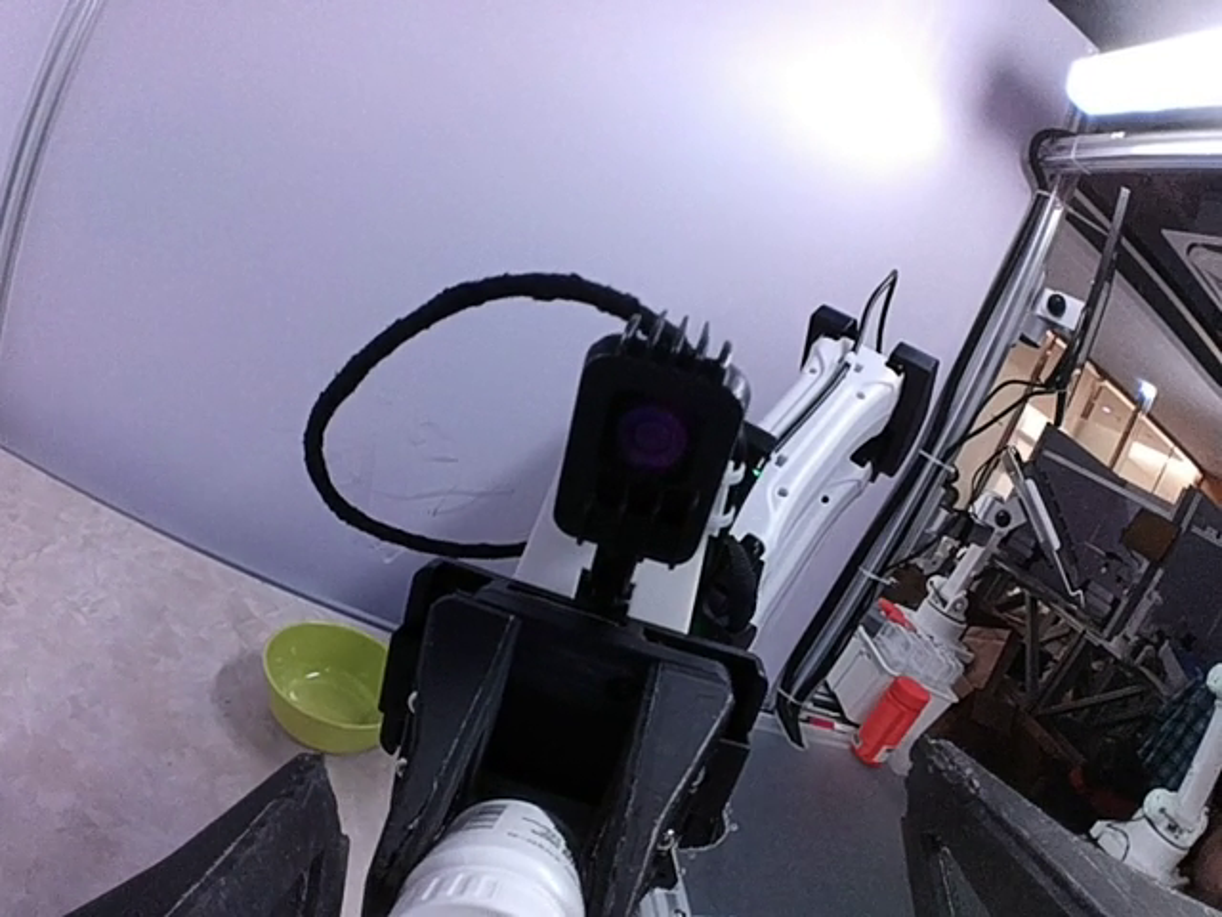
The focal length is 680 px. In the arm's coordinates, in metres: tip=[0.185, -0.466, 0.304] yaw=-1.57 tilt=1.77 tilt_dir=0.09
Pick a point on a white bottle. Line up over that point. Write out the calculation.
White bottle: pixel (503, 860)
Going straight down, the gripper lands at: (573, 868)
Error right in the picture ≈ -0.013 m
Error up in the picture ≈ -0.007 m
Picture right, in the arm's axes = (cos(yaw), sin(yaw)) = (cos(-1.57), sin(-1.57)) = (0.001, -1.000)
Picture up, in the arm's axes = (-sin(yaw), cos(yaw)) = (1.000, 0.001)
Move = error right × picture right + error up × picture up = -0.013 × (0.001, -1.000) + (-0.007) × (1.000, 0.001) = (-0.007, 0.013) m
Goal = tip + move = (0.185, -0.466) + (-0.007, 0.013) = (0.178, -0.453) m
Distance to move = √((-0.007)² + 0.013²) = 0.015 m
Lined up before moving (within 0.02 m)? 0.015 < 0.02, so yes
